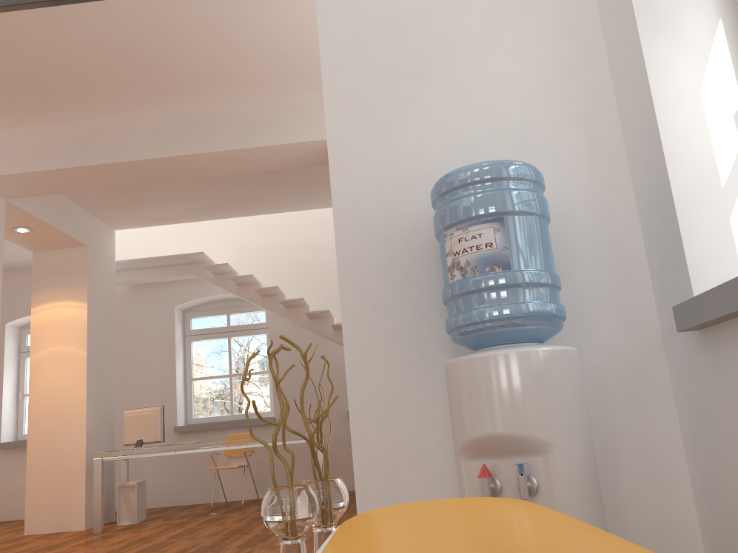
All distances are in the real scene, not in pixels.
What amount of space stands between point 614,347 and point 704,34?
1.11 m

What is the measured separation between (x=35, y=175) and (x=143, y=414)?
9.06ft

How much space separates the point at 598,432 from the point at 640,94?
46.3 inches

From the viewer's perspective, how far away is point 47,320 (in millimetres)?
7133

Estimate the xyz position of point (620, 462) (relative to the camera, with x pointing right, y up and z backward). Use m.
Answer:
(0.85, -0.63, -2.22)

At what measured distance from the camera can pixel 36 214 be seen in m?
6.30

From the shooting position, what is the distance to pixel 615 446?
2.23 metres

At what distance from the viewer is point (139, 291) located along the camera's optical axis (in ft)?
30.0

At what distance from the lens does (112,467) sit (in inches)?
289

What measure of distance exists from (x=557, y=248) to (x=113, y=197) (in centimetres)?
580

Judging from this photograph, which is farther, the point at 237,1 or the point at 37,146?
the point at 37,146

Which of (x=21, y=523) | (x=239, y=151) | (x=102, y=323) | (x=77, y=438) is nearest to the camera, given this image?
(x=239, y=151)

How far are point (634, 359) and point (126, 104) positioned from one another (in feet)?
14.4

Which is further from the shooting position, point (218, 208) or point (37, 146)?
point (218, 208)

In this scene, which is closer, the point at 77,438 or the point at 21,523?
the point at 77,438

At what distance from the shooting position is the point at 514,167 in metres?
2.03

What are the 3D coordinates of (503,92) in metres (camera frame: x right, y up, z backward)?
(0.52, 0.72, -2.55)

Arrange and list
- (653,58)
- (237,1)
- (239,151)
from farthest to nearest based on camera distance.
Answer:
1. (239,151)
2. (237,1)
3. (653,58)

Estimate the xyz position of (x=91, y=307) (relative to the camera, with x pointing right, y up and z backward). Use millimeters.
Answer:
(-3063, -339, -7234)

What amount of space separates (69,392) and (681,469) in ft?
20.9

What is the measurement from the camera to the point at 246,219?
30.5 feet

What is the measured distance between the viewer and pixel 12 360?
9251mm

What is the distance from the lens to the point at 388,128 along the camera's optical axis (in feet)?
8.36
